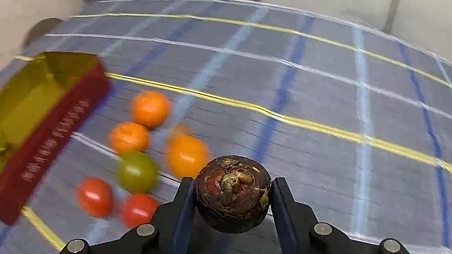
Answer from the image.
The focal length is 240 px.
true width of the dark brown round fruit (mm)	35
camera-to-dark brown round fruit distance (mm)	102
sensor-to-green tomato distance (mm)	175
